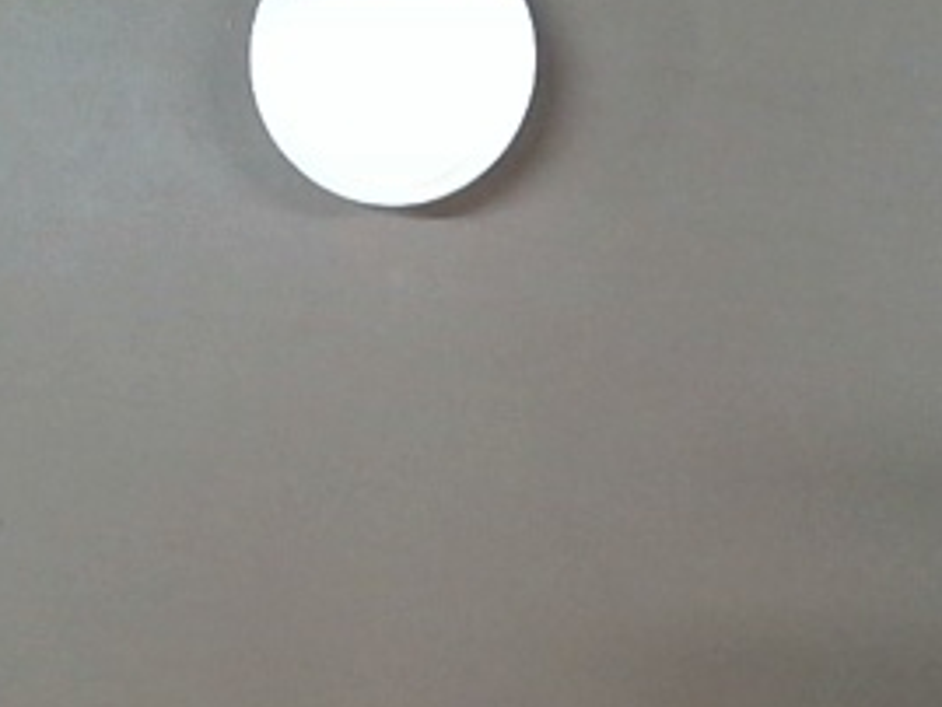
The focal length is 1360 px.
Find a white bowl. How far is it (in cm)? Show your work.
Position in the image: (390, 47)
Edges: (250, 57), (534, 57)
Apparent size = 534 - 250 = 284 px
Real size ≈ 12.3 cm
Depth = focal length * real size / apparent size = 1360 * 12.3 / 284 = 58.9 cm
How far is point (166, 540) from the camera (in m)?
0.655
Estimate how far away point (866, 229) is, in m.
0.610
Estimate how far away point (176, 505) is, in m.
0.652
